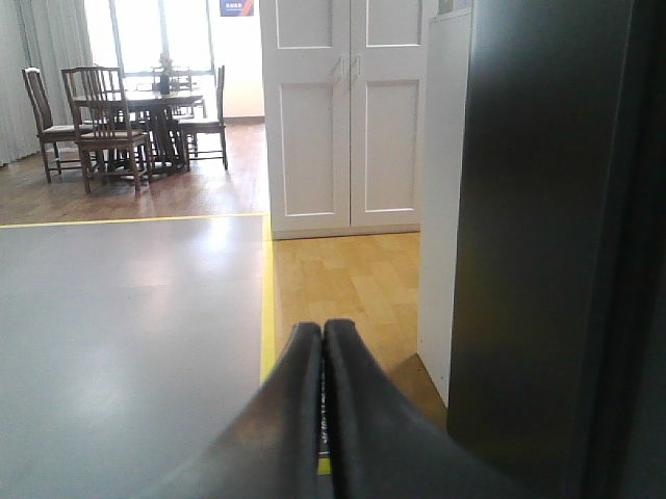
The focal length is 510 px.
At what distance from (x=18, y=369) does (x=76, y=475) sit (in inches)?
24.24

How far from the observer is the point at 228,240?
2817 millimetres

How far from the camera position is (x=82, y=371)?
5.712ft

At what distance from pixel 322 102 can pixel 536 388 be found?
2046 millimetres

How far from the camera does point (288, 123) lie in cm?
257.9

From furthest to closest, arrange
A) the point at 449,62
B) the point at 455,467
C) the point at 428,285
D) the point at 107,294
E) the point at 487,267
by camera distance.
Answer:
the point at 107,294, the point at 428,285, the point at 449,62, the point at 487,267, the point at 455,467

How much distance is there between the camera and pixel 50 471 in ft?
4.411

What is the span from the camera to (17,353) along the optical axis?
1.852 metres

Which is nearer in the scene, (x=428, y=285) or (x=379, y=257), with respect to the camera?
(x=428, y=285)

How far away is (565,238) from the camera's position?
0.645 meters

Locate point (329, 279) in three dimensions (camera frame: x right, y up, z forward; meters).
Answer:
(0.049, -0.207, 2.312)

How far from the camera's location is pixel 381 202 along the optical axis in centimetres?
274.3

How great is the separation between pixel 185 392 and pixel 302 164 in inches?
54.96

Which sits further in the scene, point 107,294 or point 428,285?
point 107,294

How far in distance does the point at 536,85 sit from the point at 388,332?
1.291 meters

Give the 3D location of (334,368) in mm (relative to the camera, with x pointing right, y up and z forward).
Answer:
(3, -25, 93)

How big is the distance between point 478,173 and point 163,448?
110.4 cm

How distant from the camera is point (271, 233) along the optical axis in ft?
9.118

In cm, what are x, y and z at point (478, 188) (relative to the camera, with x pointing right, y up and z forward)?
(30.6, 8.7, 97.1)

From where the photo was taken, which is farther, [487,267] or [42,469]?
[42,469]

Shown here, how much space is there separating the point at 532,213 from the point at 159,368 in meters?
1.386

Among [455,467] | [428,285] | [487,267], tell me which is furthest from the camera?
[428,285]

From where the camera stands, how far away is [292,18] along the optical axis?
2.417 m
